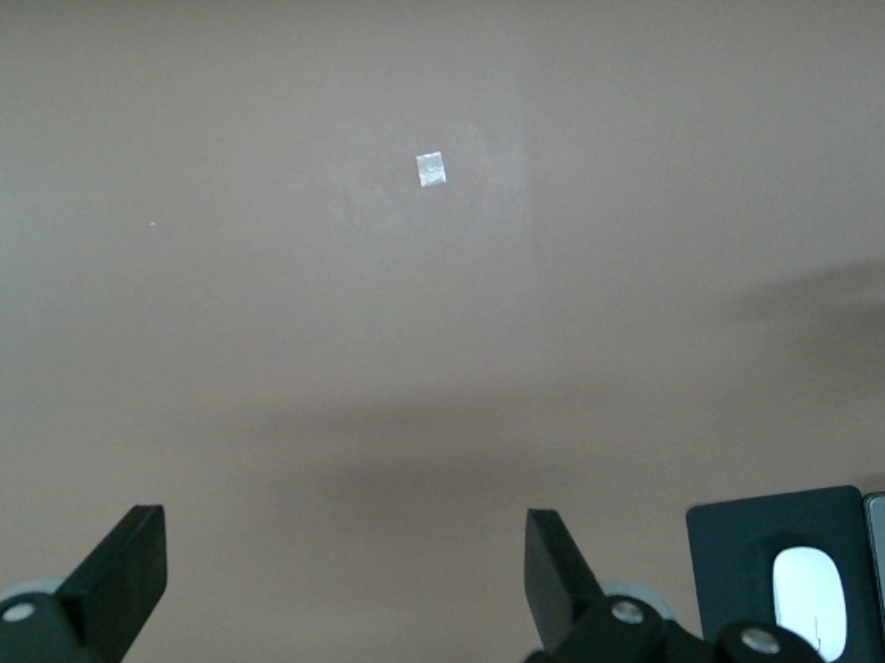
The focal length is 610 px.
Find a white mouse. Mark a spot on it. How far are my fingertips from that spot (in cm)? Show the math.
Where the fingertips would meet: at (347, 522), depth ≈ 16.4 cm
White mouse: at (810, 603), depth ≈ 56.6 cm
Ahead = object depth - fingertip depth = 56.6 - 16.4 = 40.2 cm
Right of the fingertips ≈ 40.7 cm
Down from the fingertips ≈ 23.0 cm
Straight-line distance = sqrt(ahead^2 + right^2 + down^2) = sqrt(40.2^2 + 40.7^2 + 23.0^2) = 61.7 cm
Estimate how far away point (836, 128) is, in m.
0.556
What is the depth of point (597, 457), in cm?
58.4
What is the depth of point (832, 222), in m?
0.560
